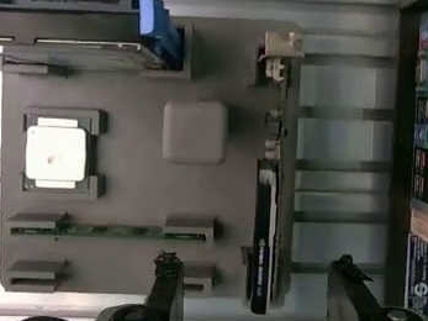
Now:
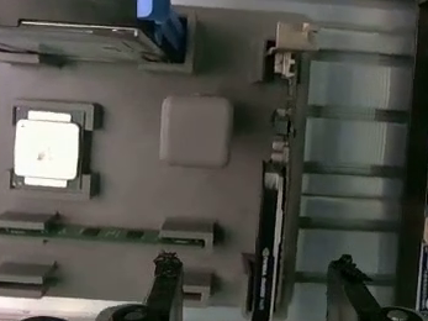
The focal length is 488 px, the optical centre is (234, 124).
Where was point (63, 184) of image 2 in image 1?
[72, 185]
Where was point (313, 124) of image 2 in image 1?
[304, 123]
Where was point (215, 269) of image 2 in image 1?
[215, 262]
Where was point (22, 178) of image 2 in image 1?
[33, 181]
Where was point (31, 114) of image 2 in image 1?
[40, 120]
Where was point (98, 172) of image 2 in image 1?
[104, 173]
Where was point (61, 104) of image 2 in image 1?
[68, 111]
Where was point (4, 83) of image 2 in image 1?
[14, 92]
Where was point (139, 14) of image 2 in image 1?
[142, 31]
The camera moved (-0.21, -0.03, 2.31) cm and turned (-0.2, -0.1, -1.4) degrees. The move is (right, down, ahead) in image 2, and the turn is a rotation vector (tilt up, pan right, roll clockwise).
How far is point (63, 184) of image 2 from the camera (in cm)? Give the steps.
Same point in image 1: (72, 185)
Lens distortion: small
Corrected for the turn = (72, 185) rotated by (0.2, 0.1, 1.4) degrees = (72, 179)
Disparity in x = 72 - 63 = 9 px, too small to triangulate
Depth by eye ≈ 32.1 cm
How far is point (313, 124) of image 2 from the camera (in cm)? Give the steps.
Same point in image 1: (304, 123)
Lens distortion: small
Corrected for the turn = (304, 123) rotated by (0.2, 0.1, 1.4) degrees = (305, 123)
Disparity in x = 305 - 313 = -8 px, too small to triangulate
Depth by eye ≈ 34.5 cm
